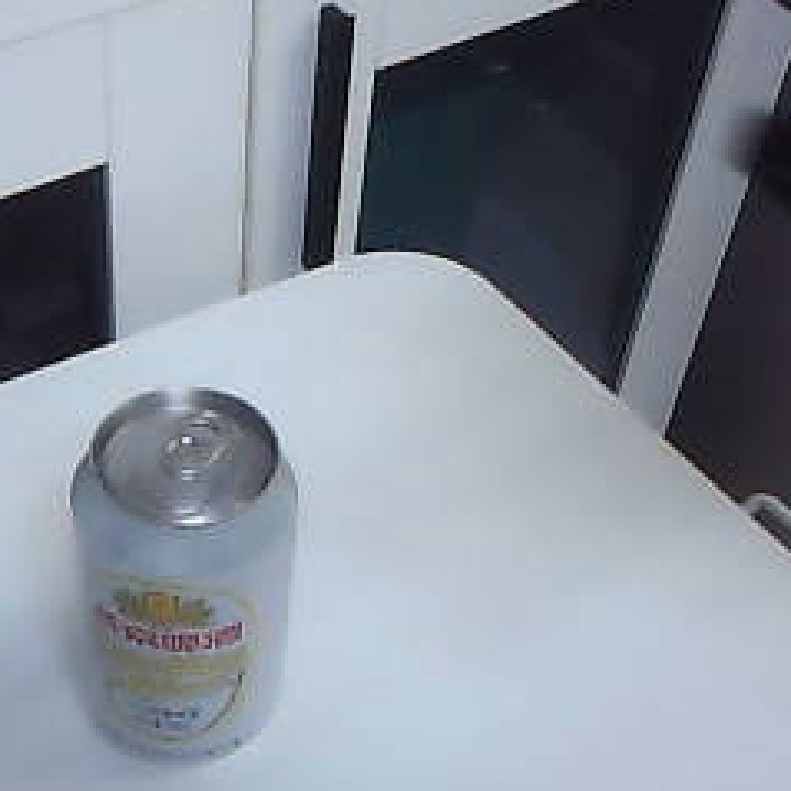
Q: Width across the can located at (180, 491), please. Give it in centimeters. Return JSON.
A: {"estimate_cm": 5.9}
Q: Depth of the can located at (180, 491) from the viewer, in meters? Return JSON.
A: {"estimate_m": 0.417}
